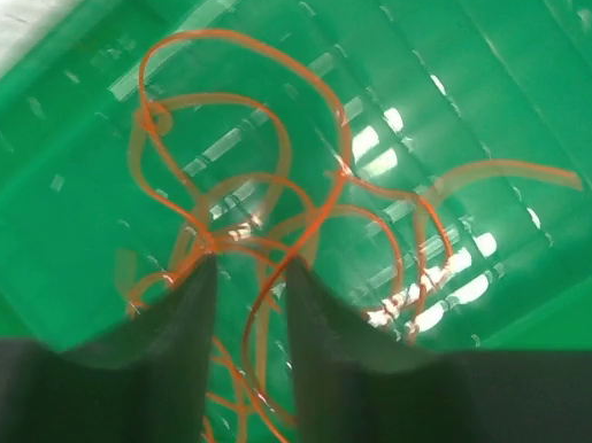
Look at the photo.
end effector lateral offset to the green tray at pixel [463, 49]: Right 99 millimetres.
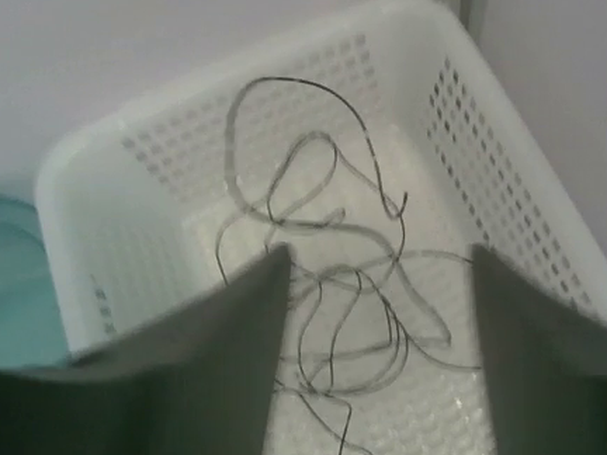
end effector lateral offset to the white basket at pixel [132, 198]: Left 160 millimetres.
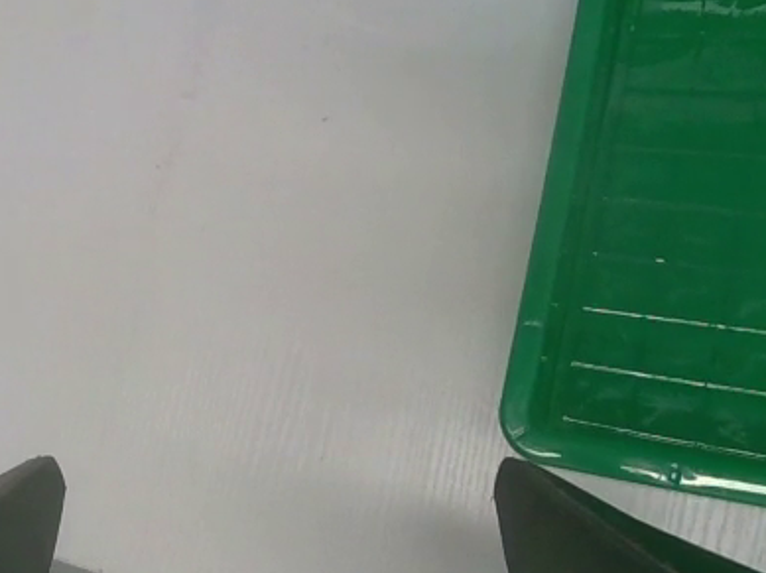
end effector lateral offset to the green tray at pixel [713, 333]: Right 182 millimetres.
